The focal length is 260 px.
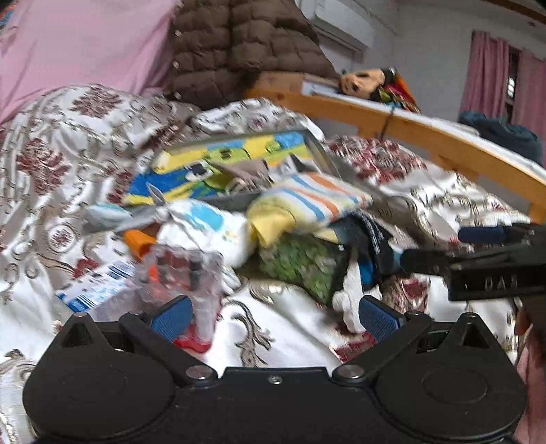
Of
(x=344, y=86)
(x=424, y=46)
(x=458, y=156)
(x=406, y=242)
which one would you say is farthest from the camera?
(x=424, y=46)

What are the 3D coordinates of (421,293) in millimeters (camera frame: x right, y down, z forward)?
(174, 81, 258)

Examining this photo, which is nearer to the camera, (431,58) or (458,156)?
(458,156)

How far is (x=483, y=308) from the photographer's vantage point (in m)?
0.252

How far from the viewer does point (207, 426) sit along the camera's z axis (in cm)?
3.9

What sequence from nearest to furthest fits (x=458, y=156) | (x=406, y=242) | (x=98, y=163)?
(x=406, y=242), (x=458, y=156), (x=98, y=163)

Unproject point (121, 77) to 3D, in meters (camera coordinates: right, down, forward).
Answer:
(-0.659, -0.639, 0.851)

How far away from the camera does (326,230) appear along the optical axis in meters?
0.265

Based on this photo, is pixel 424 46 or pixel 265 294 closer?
pixel 265 294

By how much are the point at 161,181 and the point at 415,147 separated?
1.841 feet

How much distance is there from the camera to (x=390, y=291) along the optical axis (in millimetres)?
262

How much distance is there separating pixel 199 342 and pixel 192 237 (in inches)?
4.71

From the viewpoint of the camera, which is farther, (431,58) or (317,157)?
(431,58)

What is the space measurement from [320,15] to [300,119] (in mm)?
1293

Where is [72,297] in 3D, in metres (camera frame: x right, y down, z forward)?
(-0.188, 0.067, 0.180)

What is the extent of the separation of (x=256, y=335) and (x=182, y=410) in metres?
0.192

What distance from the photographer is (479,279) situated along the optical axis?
0.515ft

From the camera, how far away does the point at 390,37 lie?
218.4cm

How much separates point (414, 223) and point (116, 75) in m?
1.195

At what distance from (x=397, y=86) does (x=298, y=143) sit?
0.417 m

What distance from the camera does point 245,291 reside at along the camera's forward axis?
10.81 inches

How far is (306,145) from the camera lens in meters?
0.573

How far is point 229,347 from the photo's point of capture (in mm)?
211
